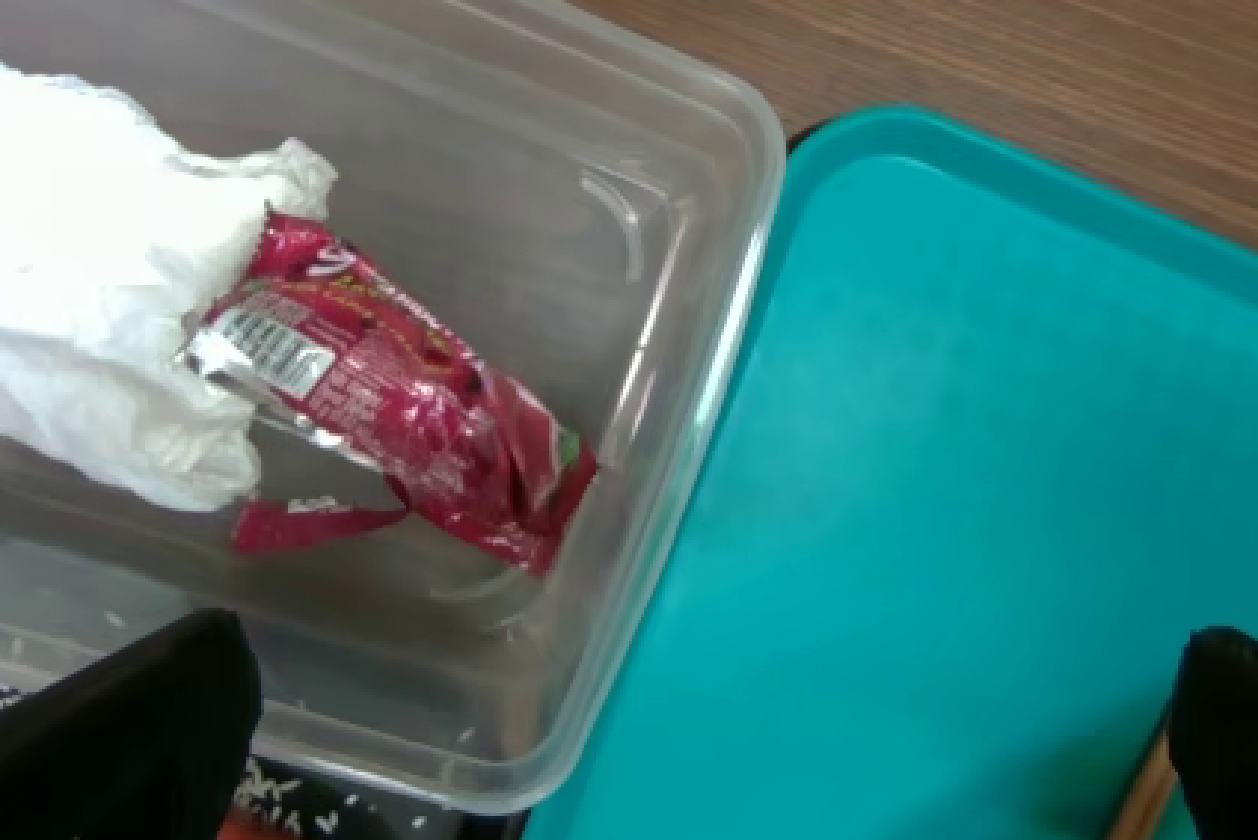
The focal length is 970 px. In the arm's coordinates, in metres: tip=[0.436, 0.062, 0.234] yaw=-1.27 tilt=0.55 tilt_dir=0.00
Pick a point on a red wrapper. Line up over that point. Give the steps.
Red wrapper: pixel (321, 336)
Going straight down, the gripper lands at: (591, 469)
Offset right in the image ≈ -0.074 m
Offset up in the image ≈ 0.040 m
Image right, in the arm's axes = (cos(yaw), sin(yaw)) = (cos(-1.27), sin(-1.27)) = (0.296, -0.955)
Image up, in the arm's axes = (-sin(yaw), cos(yaw)) = (0.955, 0.296)
Move = offset right × image right + offset up × image up = -0.074 × (0.296, -0.955) + 0.040 × (0.955, 0.296) = (0.016, 0.083) m
Target = tip + move = (0.436, 0.062) + (0.016, 0.083) = (0.452, 0.145) m
Distance to move = √(0.016² + 0.083²) = 0.085 m
Lined up before moving (within 0.02 m)? 0.085 ≥ 0.02, so no
